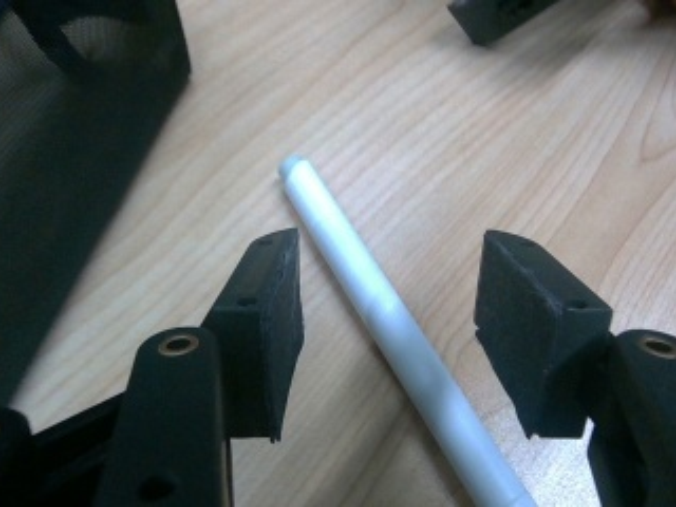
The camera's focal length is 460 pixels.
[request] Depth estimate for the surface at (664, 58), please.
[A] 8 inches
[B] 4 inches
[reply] [A]
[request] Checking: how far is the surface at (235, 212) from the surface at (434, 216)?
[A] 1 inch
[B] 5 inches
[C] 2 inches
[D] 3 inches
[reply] [D]
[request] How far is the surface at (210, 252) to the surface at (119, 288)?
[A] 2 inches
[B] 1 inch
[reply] [B]
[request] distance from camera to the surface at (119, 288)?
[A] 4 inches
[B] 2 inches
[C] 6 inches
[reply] [C]
